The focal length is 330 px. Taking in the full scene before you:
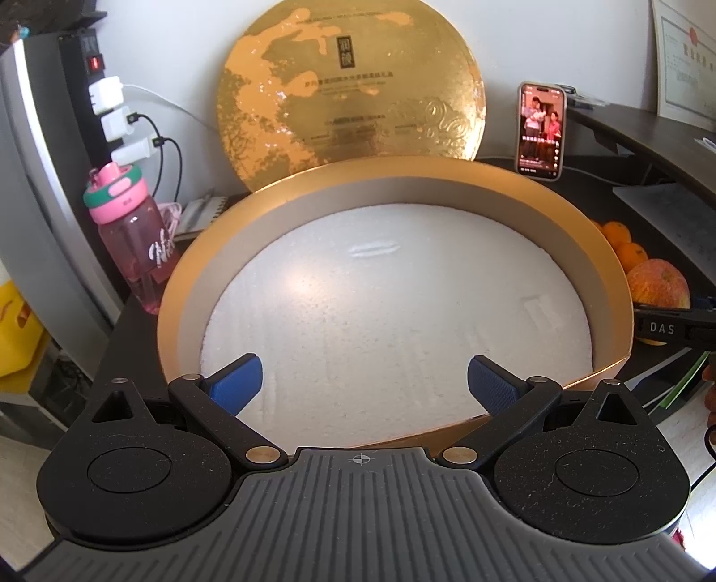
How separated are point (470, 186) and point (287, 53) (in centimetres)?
29.2

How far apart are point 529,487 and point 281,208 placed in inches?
14.46

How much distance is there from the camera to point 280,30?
0.342 meters

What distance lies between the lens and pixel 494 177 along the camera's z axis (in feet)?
1.117

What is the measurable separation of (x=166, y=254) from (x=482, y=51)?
1.826 feet

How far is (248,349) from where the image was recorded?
268mm

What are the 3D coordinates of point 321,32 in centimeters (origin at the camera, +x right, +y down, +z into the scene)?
(-5.9, -32.8, 34.8)

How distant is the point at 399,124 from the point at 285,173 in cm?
16.2

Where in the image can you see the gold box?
[625,313]

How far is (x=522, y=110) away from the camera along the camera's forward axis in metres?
0.440

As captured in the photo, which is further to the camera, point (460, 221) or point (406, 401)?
point (460, 221)

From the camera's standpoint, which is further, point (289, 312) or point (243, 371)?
point (289, 312)

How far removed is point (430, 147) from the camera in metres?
0.412

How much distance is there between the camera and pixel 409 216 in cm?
39.1

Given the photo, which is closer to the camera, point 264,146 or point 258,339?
point 258,339

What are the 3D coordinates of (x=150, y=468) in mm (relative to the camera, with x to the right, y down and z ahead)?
(-43, 37, 48)

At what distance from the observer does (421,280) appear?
31.2 cm

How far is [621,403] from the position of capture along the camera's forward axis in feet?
0.232
